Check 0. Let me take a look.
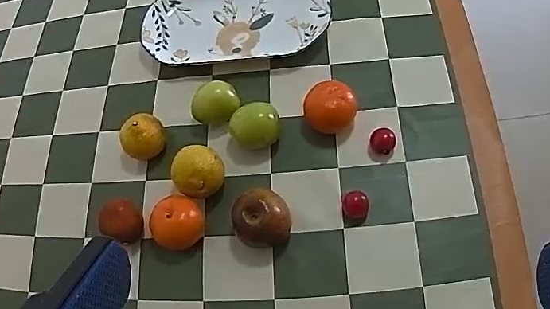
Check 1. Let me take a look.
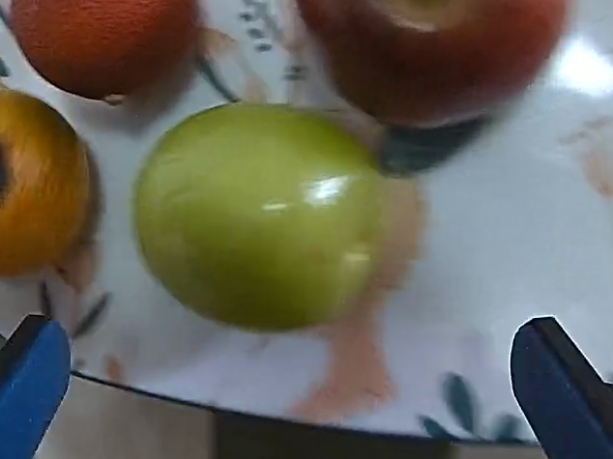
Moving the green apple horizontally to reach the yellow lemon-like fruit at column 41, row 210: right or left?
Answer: Left.
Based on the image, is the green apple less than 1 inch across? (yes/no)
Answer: No.
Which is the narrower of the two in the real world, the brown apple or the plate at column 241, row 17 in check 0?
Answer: The brown apple.
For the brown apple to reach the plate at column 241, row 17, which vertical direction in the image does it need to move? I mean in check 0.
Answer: Up.
